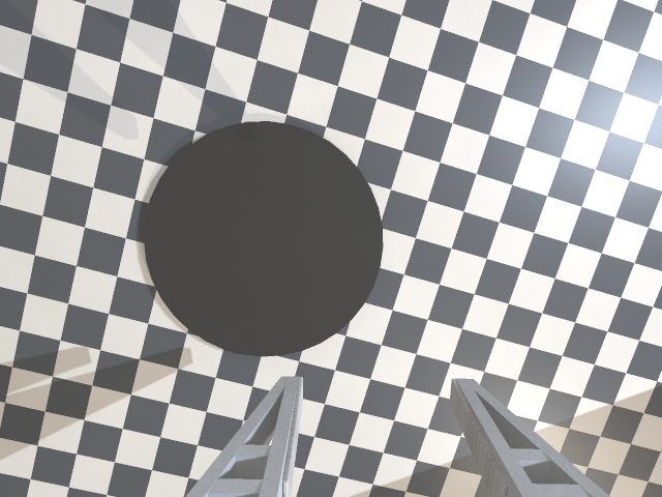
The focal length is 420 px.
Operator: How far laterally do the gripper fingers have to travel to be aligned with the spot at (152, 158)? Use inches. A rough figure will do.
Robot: 3 inches to the left.
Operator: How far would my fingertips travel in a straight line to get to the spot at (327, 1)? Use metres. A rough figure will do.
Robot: ~0.14 metres.
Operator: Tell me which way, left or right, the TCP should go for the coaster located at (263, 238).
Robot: Left.
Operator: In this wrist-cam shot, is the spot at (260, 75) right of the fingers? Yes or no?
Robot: No.
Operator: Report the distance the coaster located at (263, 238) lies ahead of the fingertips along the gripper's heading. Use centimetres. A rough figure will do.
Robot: ~7 centimetres.
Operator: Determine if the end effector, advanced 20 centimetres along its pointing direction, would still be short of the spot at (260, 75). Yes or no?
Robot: No.
